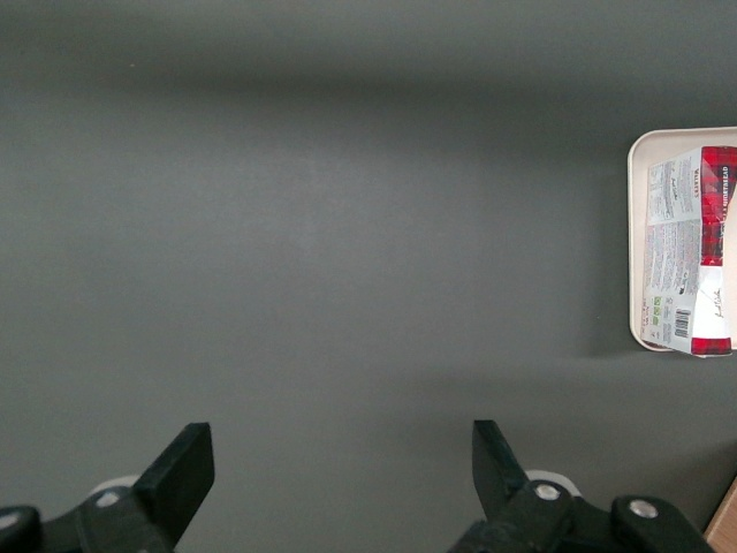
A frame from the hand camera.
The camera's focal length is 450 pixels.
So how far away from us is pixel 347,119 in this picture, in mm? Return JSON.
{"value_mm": 556}
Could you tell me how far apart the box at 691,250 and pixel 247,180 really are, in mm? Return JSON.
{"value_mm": 512}
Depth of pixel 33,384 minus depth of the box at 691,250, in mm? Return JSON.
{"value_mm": 131}
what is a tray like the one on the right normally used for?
holding or carrying items
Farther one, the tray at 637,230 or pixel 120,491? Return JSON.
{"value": "tray at 637,230"}
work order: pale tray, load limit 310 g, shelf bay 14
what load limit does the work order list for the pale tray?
the work order lists a load limit of 310 g.
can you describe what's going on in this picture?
a mostly empty dark grey surface fills the view, with a pale tray at the right edge holding a white and red plaid package. two black gripper fingers reach in from the bottom, and a bit of something brown shows in the bottom right corner.
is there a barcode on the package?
yes, there's a barcode printed on its white side.
